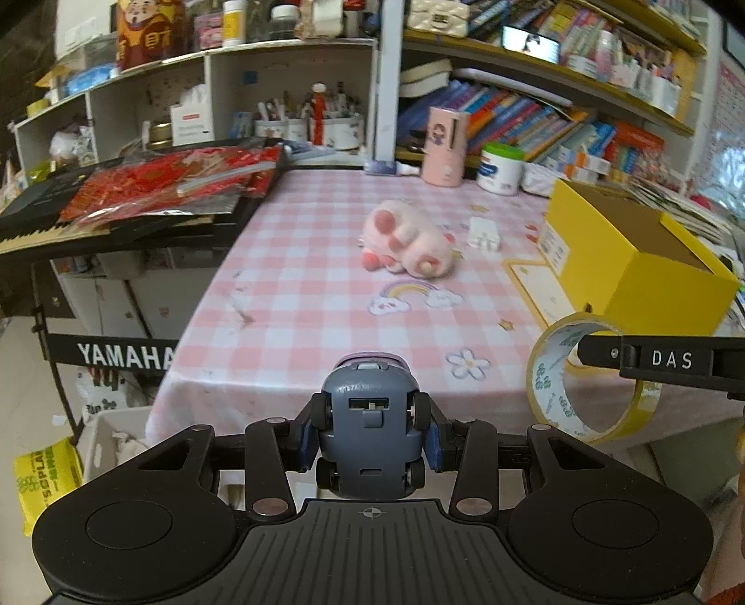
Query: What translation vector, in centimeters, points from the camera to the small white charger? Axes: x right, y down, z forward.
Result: (15.6, -12.4, 47.0)
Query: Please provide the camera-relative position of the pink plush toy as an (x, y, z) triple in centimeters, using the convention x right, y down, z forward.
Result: (3.7, -9.1, 37.2)
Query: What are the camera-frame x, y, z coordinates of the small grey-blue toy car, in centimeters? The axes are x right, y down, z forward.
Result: (-0.1, 3.8, 11.8)
